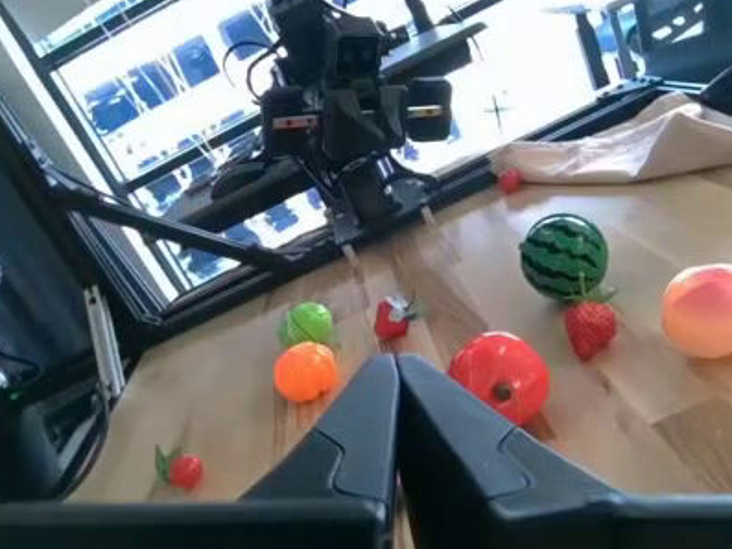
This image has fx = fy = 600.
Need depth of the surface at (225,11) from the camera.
Close to 12.1 feet.
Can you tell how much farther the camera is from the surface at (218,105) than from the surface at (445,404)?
Around 12.4 feet deeper.
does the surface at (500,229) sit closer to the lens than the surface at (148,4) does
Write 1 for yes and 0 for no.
1
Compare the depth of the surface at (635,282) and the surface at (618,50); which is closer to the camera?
That's the surface at (635,282).
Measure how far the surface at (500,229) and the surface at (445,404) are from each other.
It comes to 1.8 feet.
